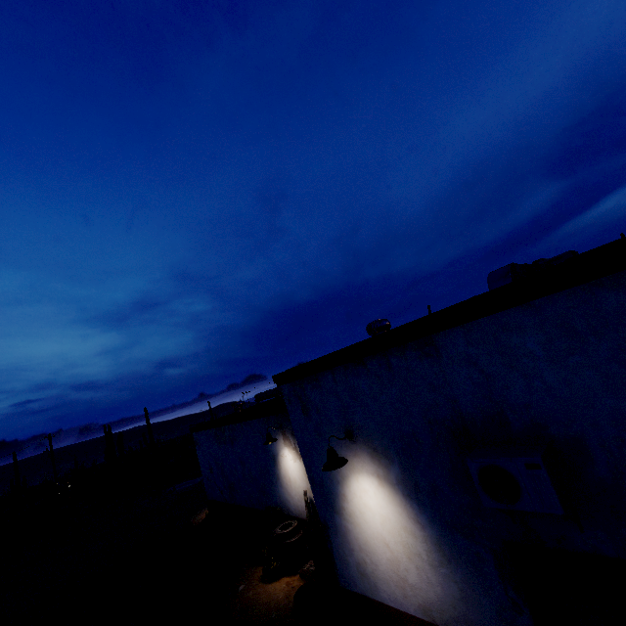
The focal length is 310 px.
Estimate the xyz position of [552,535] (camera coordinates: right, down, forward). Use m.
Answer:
(2.62, 2.44, 3.44)

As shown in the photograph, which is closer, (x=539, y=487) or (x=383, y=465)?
(x=539, y=487)

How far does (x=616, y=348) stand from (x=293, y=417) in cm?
529

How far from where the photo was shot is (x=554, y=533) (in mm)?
3422

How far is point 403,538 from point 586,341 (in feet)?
12.9

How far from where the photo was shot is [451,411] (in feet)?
13.5

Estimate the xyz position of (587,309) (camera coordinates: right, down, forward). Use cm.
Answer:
(265, -3, 303)

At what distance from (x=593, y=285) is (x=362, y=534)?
5.23 metres

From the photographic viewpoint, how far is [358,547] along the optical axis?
565 centimetres

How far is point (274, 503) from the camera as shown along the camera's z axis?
10656 millimetres

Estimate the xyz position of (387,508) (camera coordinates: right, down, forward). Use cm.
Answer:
(121, 316, 507)

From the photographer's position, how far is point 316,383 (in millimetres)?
6020

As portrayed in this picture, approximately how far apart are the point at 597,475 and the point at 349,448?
132 inches

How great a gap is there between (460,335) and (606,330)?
4.45ft

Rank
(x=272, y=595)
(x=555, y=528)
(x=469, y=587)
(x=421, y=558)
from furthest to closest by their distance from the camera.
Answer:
(x=272, y=595) → (x=421, y=558) → (x=469, y=587) → (x=555, y=528)

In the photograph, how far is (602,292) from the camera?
294 cm

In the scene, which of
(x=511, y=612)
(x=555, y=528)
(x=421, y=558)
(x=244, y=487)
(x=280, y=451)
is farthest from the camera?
(x=244, y=487)

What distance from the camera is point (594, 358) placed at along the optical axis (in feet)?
9.93

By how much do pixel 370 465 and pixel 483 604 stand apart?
213cm

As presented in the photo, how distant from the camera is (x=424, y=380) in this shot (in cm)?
435

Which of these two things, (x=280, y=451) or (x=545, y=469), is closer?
(x=545, y=469)

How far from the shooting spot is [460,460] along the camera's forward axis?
410cm
